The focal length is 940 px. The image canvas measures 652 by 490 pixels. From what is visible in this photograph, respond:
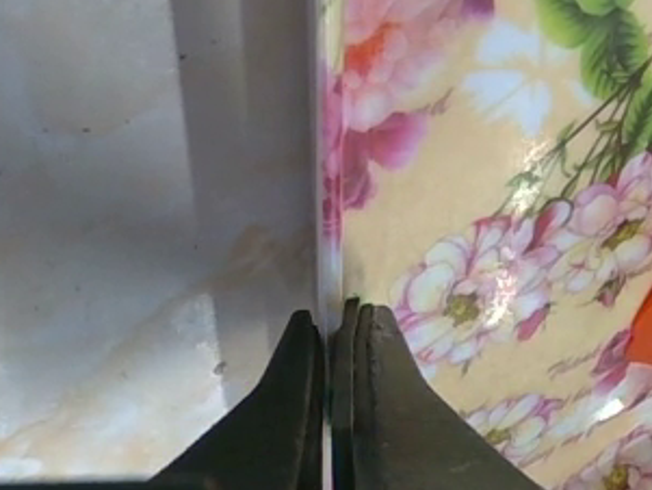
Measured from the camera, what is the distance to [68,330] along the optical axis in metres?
0.14

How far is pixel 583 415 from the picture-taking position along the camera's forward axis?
234mm

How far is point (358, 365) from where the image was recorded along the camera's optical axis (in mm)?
118

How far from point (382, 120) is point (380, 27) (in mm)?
15

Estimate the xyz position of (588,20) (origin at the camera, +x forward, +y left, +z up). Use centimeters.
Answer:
(14.5, -4.1, 3.5)

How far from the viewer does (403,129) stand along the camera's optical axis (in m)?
0.14

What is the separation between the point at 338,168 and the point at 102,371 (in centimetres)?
4.9

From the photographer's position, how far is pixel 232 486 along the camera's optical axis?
80mm

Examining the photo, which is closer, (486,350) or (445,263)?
(445,263)

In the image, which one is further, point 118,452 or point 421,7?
point 118,452

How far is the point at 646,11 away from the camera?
0.15m

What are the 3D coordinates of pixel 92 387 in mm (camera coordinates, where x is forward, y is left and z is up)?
(146, 36, -22)

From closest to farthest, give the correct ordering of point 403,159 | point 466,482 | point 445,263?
point 466,482 < point 403,159 < point 445,263

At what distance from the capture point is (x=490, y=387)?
199 millimetres

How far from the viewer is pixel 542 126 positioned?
0.15 meters

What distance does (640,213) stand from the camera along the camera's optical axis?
0.19 metres

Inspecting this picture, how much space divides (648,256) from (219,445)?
0.445ft

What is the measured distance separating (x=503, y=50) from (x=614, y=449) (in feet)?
0.52

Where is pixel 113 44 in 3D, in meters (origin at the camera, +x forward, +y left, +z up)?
(0.113, 0.026, 0.024)

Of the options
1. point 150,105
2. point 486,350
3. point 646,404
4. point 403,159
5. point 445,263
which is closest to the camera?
point 150,105
